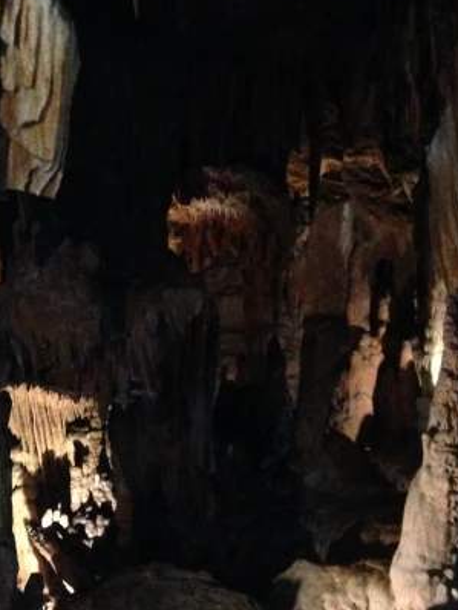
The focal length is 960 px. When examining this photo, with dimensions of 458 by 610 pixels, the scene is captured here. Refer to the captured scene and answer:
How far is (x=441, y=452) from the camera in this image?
254 inches

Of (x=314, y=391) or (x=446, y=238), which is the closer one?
(x=446, y=238)

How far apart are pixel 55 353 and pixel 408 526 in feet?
13.2

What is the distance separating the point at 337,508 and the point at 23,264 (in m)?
3.76

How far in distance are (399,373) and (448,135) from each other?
10.9 ft

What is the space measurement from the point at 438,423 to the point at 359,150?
15.5ft

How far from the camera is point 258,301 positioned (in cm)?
1200

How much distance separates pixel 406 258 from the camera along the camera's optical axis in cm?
1103

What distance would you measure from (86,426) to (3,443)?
165 inches

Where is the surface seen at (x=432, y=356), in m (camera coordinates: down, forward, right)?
(0.47, 8.80, 1.84)

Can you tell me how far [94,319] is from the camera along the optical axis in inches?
360

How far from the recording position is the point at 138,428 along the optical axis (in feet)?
31.5

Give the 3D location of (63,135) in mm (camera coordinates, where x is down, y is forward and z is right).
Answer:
(-975, 5593, -959)

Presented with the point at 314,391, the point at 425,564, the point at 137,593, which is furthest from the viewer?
the point at 314,391

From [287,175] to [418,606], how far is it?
19.7ft

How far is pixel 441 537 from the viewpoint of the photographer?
250 inches

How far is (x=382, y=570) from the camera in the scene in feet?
22.8

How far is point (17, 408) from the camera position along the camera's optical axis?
921 cm

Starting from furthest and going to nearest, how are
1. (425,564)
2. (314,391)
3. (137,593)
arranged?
(314,391), (137,593), (425,564)

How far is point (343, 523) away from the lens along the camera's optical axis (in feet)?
27.9

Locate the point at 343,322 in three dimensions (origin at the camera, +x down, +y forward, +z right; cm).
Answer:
(21, 1122, 133)

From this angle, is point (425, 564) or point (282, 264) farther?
point (282, 264)

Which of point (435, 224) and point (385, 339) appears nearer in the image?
point (435, 224)
